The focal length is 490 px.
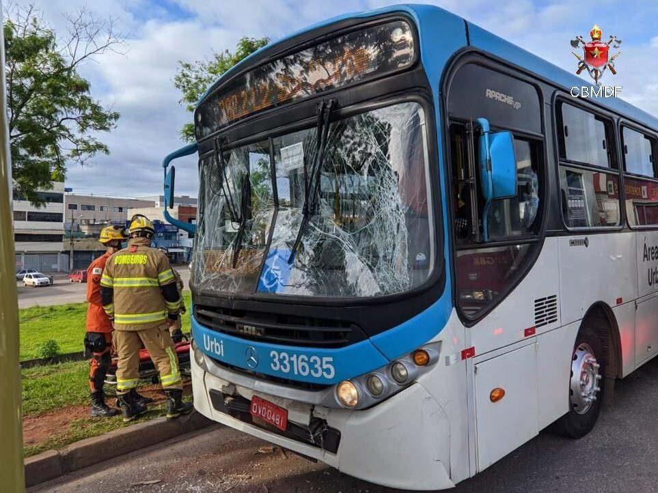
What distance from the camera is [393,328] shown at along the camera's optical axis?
2.72 m

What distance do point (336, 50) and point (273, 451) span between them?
324 cm

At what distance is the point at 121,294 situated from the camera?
468 centimetres

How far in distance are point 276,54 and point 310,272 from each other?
1.57m

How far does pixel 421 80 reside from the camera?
9.12 feet

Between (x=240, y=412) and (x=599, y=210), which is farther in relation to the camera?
(x=599, y=210)

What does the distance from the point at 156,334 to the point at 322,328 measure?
8.44 ft

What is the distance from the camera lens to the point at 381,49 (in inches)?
115

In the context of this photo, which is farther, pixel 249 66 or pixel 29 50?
pixel 29 50

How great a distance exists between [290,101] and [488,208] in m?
1.49

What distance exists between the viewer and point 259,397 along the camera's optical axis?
324 cm

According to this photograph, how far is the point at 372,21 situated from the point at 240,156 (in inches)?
55.5

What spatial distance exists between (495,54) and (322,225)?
65.1 inches

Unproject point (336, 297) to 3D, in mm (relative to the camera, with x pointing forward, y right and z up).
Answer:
(2858, 43, -296)

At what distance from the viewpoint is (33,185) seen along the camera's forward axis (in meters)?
8.11

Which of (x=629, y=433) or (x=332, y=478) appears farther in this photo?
(x=629, y=433)

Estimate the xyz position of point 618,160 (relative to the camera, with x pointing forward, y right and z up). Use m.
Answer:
(4.88, 2.85, 0.85)

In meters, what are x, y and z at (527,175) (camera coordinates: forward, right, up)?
(3.64, 1.46, 0.53)

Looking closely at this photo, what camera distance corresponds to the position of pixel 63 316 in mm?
15637

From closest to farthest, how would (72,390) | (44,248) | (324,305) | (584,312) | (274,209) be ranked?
(324,305) → (274,209) → (584,312) → (72,390) → (44,248)

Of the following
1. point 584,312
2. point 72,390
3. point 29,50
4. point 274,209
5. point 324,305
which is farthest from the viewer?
point 29,50

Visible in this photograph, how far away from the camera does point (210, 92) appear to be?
13.3 feet

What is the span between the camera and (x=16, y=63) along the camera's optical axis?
24.8 ft
